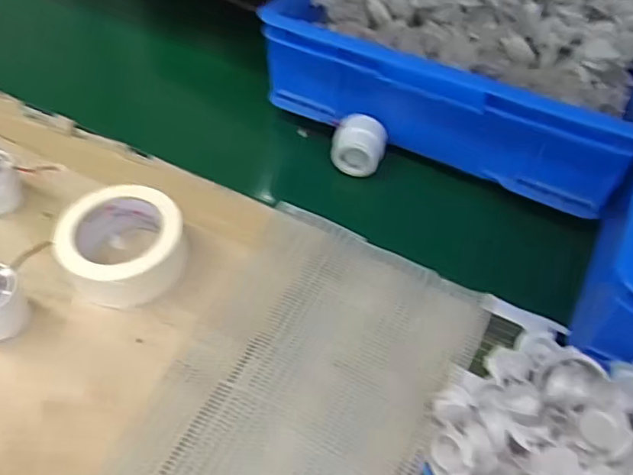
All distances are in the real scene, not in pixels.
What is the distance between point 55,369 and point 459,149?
45.8cm

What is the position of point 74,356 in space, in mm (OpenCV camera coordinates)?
(-210, 103, 461)

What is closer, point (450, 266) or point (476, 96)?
point (476, 96)

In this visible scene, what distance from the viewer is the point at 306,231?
54.5cm

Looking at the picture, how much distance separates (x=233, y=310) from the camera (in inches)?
19.28

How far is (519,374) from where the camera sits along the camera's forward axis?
427mm

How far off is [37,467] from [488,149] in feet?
1.661

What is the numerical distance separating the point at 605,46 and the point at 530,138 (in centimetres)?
15.6

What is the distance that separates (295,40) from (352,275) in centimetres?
27.1

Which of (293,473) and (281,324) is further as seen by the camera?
(281,324)

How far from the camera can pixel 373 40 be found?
0.577 m

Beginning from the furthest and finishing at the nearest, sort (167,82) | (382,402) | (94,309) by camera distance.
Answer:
(167,82)
(94,309)
(382,402)

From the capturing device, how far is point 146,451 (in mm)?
409

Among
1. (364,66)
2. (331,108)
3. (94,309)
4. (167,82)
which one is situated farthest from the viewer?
(167,82)

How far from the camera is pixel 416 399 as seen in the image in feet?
1.450

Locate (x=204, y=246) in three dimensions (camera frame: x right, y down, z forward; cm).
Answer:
(-11.1, 0.9, 52.8)

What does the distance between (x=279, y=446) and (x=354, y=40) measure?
1.364 ft

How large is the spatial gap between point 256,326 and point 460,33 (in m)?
0.404

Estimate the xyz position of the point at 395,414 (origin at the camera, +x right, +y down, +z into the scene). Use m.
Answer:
(0.065, 0.145, 0.436)

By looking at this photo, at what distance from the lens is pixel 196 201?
21.94 inches

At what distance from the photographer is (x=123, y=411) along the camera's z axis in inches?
16.95

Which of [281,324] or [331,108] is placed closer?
[281,324]

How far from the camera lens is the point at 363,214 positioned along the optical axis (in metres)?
0.649
